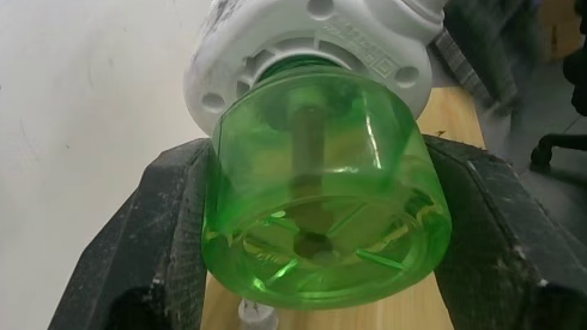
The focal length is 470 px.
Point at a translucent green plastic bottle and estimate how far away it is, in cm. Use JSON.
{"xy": [327, 213], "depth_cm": 7.7}
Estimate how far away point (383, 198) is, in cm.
7.3
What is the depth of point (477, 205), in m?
0.069
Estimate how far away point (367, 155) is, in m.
0.075
